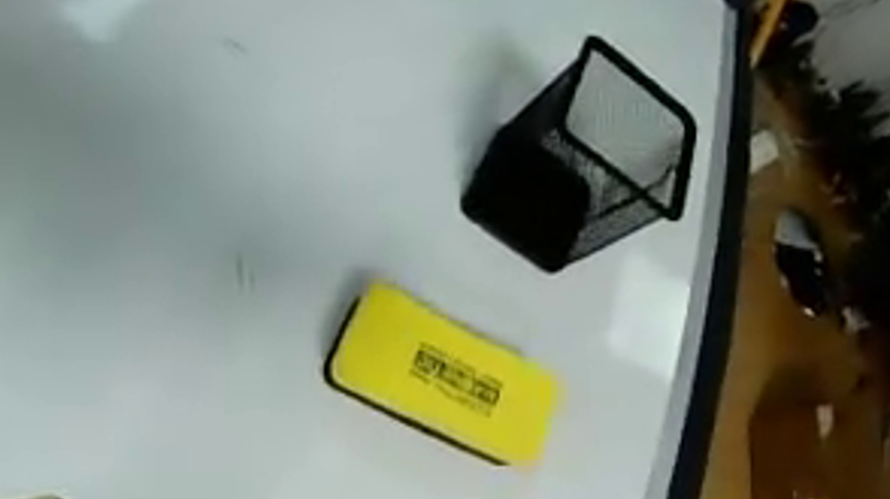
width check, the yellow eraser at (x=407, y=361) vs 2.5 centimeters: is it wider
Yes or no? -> yes
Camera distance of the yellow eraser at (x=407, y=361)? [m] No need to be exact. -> 0.28 meters
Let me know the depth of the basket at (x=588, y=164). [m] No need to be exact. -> 0.29 meters
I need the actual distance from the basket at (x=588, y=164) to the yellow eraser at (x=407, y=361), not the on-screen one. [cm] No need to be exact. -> 12 centimeters
